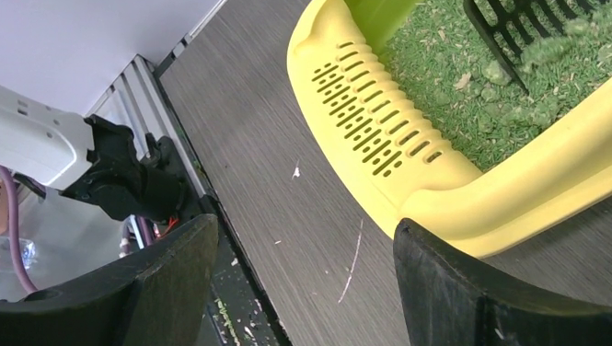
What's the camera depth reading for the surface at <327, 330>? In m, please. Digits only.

0.361

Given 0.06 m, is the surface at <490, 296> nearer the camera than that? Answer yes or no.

No.

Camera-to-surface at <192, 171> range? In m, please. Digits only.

0.520

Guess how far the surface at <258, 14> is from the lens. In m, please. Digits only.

0.552

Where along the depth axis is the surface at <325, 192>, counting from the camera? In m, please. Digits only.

0.406

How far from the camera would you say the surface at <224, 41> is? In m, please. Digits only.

0.575

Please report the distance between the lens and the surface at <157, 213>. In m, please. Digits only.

0.477

